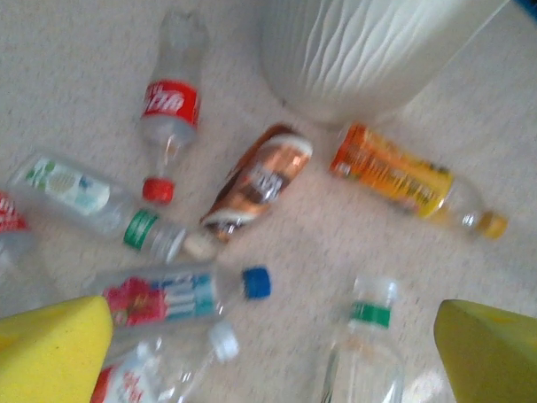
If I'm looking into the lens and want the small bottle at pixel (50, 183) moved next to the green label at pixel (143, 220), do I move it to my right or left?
Left

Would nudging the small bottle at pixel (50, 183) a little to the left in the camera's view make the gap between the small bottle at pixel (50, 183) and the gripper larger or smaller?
Larger

